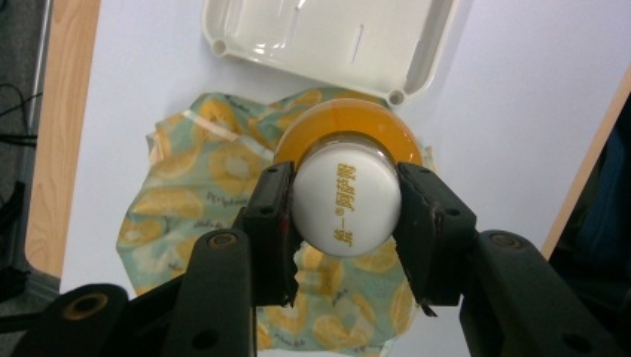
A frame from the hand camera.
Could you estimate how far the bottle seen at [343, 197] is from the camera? 9.2 centimetres
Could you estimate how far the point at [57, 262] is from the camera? 42.3 centimetres
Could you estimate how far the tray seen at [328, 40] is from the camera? 30.2 centimetres
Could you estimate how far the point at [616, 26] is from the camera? 27.0 centimetres
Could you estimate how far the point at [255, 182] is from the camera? 26.5 centimetres
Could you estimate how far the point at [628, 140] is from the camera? 33.9 centimetres
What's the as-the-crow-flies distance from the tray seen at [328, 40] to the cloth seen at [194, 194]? 18.4 centimetres
